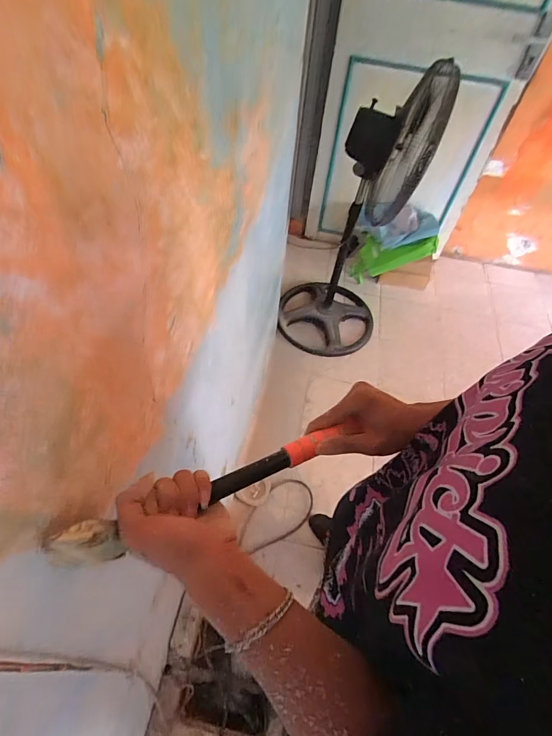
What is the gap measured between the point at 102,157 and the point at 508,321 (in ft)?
8.30

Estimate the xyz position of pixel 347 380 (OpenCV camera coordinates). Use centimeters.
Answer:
(32.7, 5.6, 175.4)

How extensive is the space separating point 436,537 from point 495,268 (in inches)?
101.10

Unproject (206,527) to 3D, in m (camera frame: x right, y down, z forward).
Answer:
(-0.058, 0.132, 0.318)

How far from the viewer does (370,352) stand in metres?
1.90

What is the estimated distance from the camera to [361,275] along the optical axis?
7.147 feet

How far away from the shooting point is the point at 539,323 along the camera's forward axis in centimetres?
228.2

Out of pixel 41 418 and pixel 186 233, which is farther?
pixel 186 233

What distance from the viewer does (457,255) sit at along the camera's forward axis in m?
2.30

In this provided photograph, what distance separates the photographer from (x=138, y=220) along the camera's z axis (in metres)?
0.29

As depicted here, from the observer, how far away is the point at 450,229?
215.1 cm

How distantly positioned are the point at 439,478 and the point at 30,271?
267 millimetres

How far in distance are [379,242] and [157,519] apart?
1.94 metres

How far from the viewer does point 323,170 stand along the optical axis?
210.6 centimetres

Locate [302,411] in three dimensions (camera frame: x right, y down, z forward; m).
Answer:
(0.114, 0.188, 1.655)

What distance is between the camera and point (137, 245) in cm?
29.8

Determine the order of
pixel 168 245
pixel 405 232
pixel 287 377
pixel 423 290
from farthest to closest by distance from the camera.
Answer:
1. pixel 423 290
2. pixel 405 232
3. pixel 287 377
4. pixel 168 245

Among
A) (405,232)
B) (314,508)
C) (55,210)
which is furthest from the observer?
(405,232)

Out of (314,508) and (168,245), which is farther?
(314,508)

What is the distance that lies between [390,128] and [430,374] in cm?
109.8

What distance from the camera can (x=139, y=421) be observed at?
38.8 cm

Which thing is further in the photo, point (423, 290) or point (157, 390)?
point (423, 290)

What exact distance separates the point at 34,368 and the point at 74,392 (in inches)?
1.85
